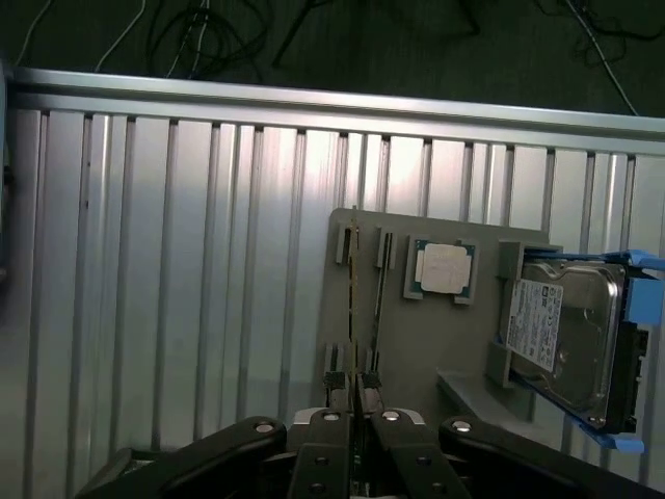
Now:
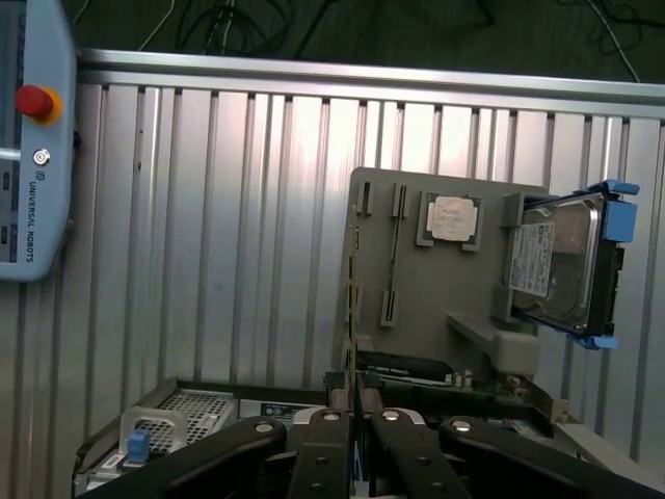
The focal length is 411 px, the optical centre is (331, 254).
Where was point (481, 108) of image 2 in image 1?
[475, 142]
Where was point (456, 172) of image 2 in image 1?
[447, 213]
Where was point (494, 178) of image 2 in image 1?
[489, 220]
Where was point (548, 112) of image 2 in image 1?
[548, 148]
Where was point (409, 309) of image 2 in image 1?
[395, 368]
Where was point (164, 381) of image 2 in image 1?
[117, 453]
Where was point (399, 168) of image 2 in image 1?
[384, 210]
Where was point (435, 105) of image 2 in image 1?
[425, 138]
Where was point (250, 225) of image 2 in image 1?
[216, 273]
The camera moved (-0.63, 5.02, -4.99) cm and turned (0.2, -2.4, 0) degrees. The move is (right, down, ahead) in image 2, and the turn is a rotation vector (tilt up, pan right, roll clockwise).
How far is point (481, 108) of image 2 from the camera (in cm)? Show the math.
In image 1: (475, 142)
Lens distortion: small
With the camera's turn undone = (475, 142) rotated by (-0.2, 2.4, 0) degrees = (494, 142)
Shift in y = 142 − 108 = 34 px
Pixels from centre = 142 − 254 = -112 px
Depth = (focal length × move down − pixels from centre × move ahead) / shift = (411 × 5.02 − (-112) × (-4.99)) / 34 = (2063.22 − 558.88) / 34 = 1504.34 / 34 = 44.2 cm
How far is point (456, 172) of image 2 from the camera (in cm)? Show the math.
In image 1: (447, 213)
Lens distortion: small
With the camera's turn undone = (447, 213) rotated by (-0.2, 2.4, 0) degrees = (466, 214)
Shift in y = 214 − 172 = 42 px
Pixels from centre = 214 − 254 = -40 px
Depth = (focal length × move down − pixels from centre × move ahead) / shift = (411 × 5.02 − (-40) × (-4.99)) / 42 = (2063.22 − 199.6) / 42 = 1863.62 / 42 = 44.4 cm
